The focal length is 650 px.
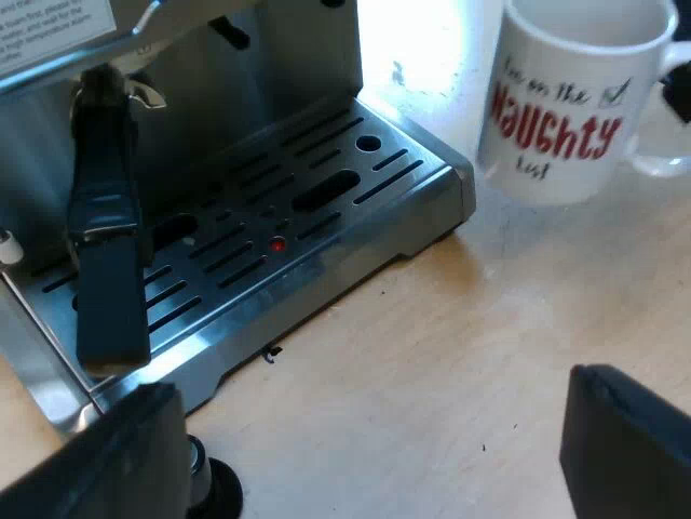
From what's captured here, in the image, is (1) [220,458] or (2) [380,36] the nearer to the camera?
(1) [220,458]

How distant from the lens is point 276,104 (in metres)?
0.470

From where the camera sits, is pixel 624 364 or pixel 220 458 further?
pixel 624 364

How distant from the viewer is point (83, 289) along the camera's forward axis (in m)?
0.215

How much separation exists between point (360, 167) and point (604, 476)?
1.234 feet

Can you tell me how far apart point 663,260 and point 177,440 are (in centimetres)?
46.9

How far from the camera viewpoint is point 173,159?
0.433 metres

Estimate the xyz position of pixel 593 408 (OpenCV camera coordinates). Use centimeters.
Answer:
(3.8, 2.1, 10.6)

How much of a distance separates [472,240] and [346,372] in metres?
0.153

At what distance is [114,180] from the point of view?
24.3cm

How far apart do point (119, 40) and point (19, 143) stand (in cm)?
13.2

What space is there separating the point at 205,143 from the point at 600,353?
30.1 cm

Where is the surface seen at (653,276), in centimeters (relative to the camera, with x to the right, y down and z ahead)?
(22.1, 0.0, 48.8)

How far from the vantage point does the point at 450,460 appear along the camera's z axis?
0.390 m

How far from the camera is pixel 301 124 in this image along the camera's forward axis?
1.598ft

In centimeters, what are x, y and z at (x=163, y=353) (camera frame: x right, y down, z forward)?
(-10.5, 4.3, 36.4)

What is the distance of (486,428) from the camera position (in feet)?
1.325

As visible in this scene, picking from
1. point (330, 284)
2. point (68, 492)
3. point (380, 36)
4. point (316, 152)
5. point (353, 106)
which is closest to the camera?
point (68, 492)

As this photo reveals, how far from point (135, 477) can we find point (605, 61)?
0.267 metres

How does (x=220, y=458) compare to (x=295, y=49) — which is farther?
(x=295, y=49)

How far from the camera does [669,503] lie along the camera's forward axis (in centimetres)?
8.5

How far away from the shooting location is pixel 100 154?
25.1 centimetres

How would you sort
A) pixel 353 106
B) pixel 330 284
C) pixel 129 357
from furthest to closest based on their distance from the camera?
pixel 353 106 → pixel 330 284 → pixel 129 357
